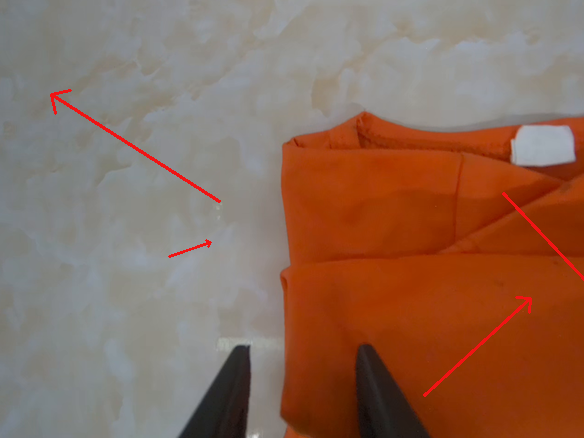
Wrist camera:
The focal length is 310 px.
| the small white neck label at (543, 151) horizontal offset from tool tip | right: 109 mm |
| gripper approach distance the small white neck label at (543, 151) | 73 mm |
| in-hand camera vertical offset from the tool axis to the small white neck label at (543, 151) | up: 38 mm |
